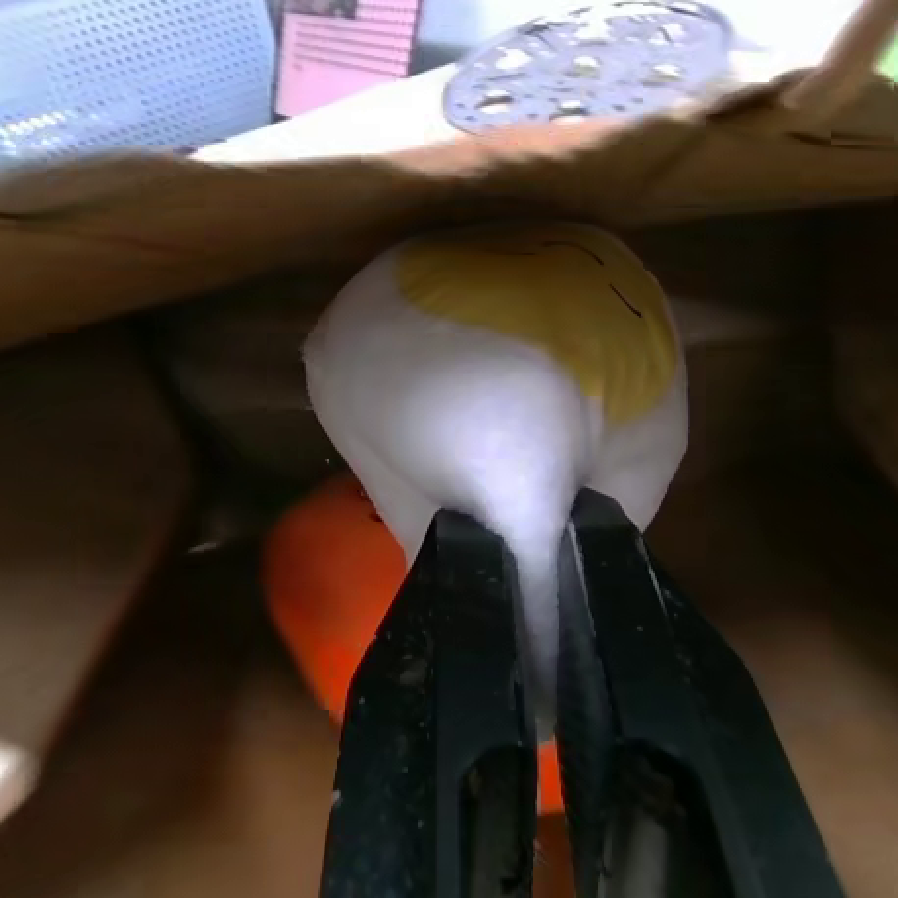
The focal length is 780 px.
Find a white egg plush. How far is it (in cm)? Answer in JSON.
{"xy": [497, 369], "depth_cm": 8.8}
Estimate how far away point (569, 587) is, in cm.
7.5
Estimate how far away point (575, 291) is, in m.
0.099
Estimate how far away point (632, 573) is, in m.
0.074
